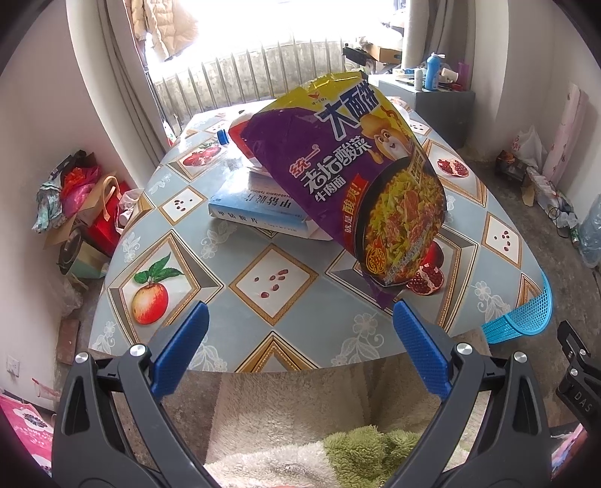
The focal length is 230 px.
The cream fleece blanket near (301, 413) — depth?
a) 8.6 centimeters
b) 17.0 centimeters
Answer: b) 17.0 centimeters
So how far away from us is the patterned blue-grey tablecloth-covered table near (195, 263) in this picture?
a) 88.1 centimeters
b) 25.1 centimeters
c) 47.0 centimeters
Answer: b) 25.1 centimeters
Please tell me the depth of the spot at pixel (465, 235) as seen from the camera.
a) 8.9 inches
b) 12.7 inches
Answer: a) 8.9 inches
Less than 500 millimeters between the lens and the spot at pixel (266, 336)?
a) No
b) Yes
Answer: b) Yes
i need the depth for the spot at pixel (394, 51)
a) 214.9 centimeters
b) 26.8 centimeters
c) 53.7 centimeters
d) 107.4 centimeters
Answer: d) 107.4 centimeters
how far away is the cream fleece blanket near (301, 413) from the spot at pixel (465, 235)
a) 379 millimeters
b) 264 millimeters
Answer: b) 264 millimeters
